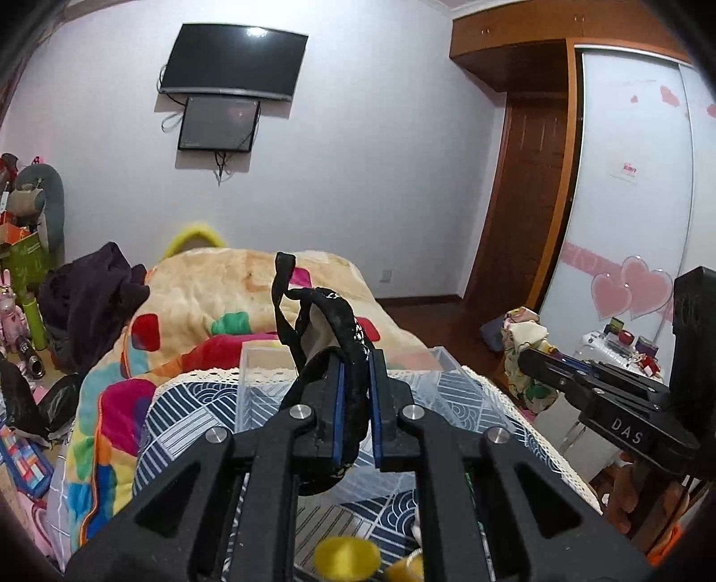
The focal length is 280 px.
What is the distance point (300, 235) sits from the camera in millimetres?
1589

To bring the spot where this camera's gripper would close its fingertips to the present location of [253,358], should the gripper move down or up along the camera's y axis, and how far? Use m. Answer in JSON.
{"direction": "down", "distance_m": 0.042}

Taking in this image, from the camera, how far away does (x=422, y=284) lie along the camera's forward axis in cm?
222.5

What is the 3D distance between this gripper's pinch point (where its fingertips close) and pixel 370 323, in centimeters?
55.7

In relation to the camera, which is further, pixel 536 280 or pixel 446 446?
pixel 536 280

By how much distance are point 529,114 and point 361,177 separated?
154.5cm

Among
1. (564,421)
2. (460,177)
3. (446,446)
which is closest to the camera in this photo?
(446,446)

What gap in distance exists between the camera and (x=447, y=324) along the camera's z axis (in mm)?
2037

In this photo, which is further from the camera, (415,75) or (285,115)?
(415,75)

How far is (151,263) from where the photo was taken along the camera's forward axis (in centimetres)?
121.6

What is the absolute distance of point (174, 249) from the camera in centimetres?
123.6

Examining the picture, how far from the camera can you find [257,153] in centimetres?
127.3

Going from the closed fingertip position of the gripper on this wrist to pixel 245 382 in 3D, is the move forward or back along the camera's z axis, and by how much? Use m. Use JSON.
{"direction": "forward", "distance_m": 0.106}

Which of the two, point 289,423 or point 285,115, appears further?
point 285,115

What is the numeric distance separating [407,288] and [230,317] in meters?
1.735

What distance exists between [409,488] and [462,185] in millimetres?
2191

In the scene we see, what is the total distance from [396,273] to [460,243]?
0.674m

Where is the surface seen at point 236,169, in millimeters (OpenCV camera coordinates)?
(-652, -635, 1256)

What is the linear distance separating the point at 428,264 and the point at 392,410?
2.171 meters

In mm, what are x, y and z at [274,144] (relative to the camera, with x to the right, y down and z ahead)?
(-458, -779, 1289)

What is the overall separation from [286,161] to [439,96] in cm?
120.9

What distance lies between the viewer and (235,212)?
53.26 inches

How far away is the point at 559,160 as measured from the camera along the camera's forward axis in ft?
4.718

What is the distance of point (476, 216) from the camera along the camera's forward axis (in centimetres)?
219.9

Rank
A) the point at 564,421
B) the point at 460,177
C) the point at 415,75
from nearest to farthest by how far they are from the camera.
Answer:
the point at 564,421
the point at 415,75
the point at 460,177

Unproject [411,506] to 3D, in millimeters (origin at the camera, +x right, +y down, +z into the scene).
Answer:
(49, 207, 199)

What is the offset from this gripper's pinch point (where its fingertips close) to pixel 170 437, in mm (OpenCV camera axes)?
(-194, 118, 73)
